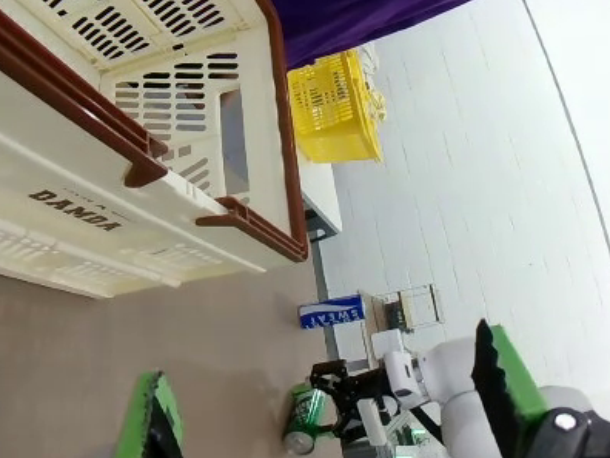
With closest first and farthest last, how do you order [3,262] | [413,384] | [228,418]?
1. [3,262]
2. [228,418]
3. [413,384]

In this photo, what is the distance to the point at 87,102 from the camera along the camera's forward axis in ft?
0.610

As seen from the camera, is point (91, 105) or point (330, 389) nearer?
point (91, 105)

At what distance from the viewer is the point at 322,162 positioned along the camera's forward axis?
5.544 ft

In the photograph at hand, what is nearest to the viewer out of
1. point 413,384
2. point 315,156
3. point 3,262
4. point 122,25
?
point 3,262

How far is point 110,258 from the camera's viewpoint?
364mm

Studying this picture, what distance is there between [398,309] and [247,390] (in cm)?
242.7

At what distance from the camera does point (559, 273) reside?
3.689 m

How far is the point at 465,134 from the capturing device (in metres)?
4.212

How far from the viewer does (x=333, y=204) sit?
1.716 m

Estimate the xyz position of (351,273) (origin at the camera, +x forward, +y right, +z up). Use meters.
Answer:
(4.488, 0.379, -0.364)

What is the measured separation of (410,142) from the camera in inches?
173.91

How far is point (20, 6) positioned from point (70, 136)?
309mm

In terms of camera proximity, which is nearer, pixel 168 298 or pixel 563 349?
pixel 168 298

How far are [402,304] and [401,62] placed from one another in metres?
2.394

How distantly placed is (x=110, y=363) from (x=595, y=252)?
3847 millimetres

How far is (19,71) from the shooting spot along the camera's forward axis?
6.09 inches

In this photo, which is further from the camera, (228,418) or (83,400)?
(228,418)

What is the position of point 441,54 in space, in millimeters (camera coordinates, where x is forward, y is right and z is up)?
(4422, 1134, 1471)

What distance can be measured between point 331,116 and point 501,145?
308.2 centimetres

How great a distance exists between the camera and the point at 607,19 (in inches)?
149.34

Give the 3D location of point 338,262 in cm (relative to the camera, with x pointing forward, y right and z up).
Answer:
(457.0, 27.1, -28.1)

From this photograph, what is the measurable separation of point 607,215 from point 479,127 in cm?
121.5
